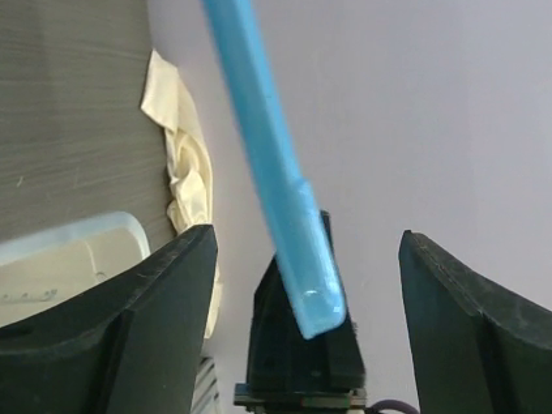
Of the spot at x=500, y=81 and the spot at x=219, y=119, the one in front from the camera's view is the spot at x=500, y=81.
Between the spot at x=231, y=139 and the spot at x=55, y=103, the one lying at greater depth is the spot at x=231, y=139.
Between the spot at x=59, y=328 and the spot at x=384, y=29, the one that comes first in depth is the spot at x=59, y=328.
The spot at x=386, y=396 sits 93.1 centimeters from the camera.
